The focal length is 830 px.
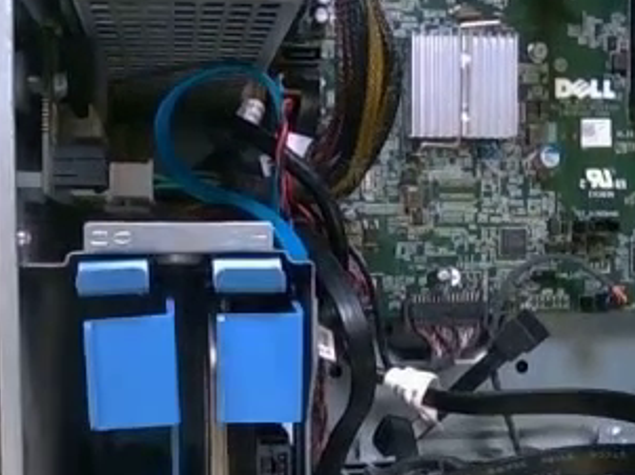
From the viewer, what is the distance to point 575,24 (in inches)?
13.98

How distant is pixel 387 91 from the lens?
0.266 meters

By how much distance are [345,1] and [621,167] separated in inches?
6.23

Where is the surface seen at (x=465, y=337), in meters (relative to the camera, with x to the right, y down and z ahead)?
(0.059, 0.041, 0.340)

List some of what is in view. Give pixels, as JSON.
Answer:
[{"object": "blue cable", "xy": [200, 122]}, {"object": "black disk wire", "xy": [558, 408]}]

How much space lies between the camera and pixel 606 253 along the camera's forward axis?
1.173 feet

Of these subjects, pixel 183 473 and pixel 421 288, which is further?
pixel 421 288

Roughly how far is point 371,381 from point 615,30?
0.676ft

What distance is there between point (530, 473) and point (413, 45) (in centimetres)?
18.9

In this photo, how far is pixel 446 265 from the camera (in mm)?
344

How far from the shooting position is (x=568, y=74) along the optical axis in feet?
1.163

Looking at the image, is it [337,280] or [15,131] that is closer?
[15,131]

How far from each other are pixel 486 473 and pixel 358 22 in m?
0.139

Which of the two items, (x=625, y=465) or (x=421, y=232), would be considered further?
(x=421, y=232)

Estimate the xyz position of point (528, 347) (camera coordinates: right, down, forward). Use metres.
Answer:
(0.080, 0.042, 0.322)

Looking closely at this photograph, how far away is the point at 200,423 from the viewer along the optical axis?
207 mm

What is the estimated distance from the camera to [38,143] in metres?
0.198

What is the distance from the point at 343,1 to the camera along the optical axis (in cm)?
26.2
